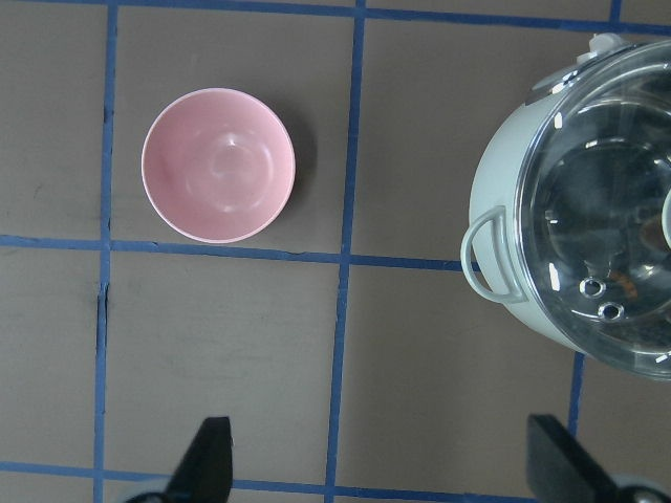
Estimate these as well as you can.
How far does the camera sit from the surface at x=225, y=278 (inches)? 19.1
How far does the camera sit from the surface at x=255, y=274 (inches)? 19.1
So how far away from us is the surface at x=655, y=205 in this picture (inches)? 17.0
How far off is the surface at x=542, y=406 from whoever took this picture (inches)? 19.2
the depth at the surface at x=644, y=217 (inches)? 17.0
Check whether the distance from the camera to the surface at x=430, y=48 exceeds 30 inches. Nope
Checking: how far is the surface at x=430, y=48 from the surface at x=255, y=274 (inches)? 10.9
Tell me how far into the scene the surface at x=303, y=75 sits, measured from the camera. [inches] 18.5
